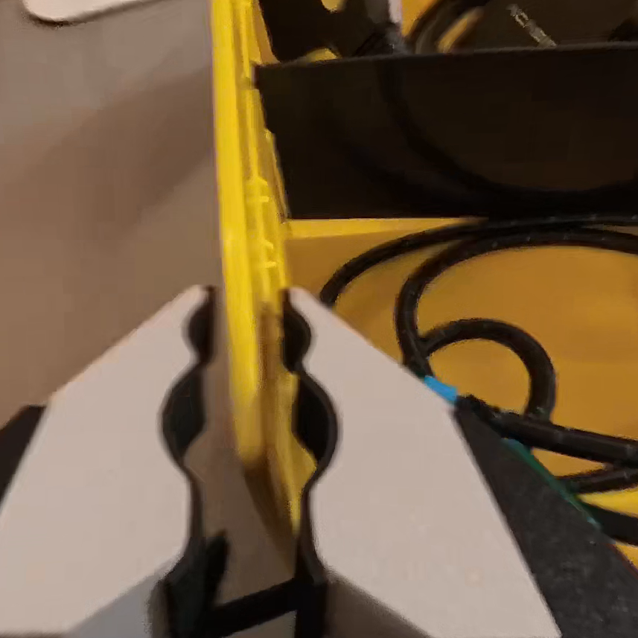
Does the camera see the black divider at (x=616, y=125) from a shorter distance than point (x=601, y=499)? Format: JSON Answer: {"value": false}
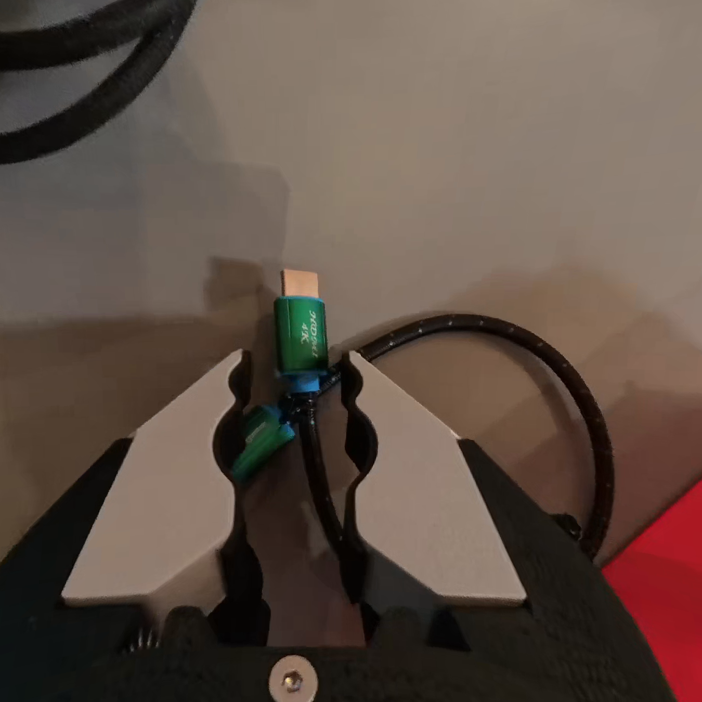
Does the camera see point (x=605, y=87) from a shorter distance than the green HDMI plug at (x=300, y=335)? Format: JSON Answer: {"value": false}
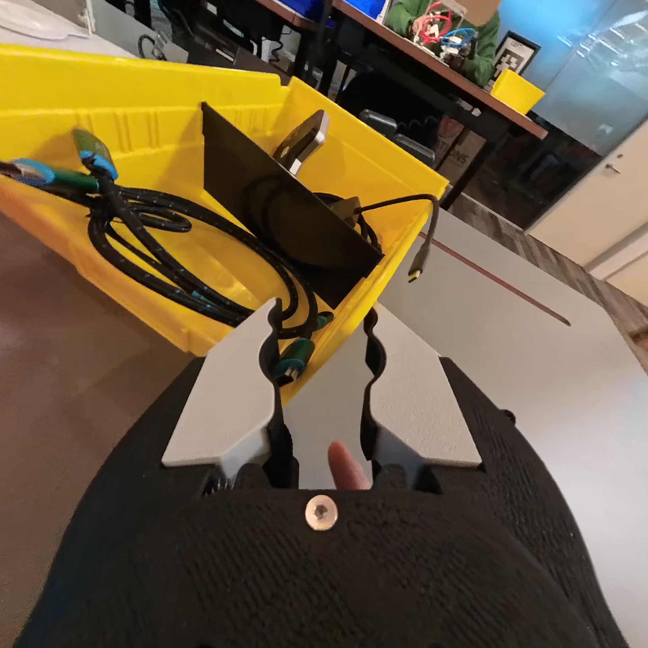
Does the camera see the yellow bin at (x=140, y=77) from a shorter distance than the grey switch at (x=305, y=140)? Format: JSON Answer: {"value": true}
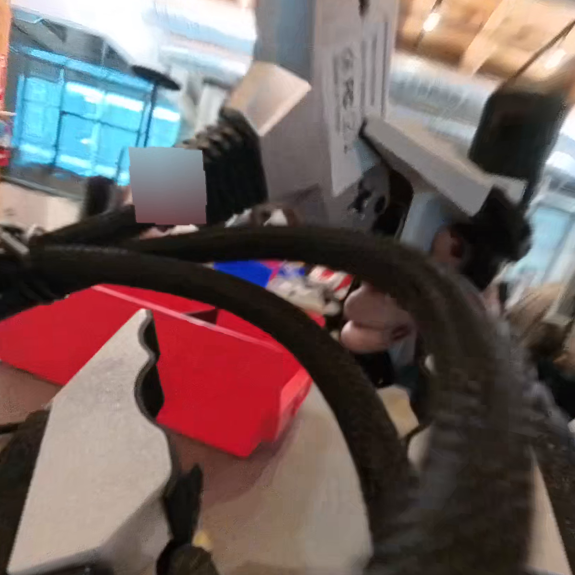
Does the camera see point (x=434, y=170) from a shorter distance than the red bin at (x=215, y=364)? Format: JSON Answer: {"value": true}
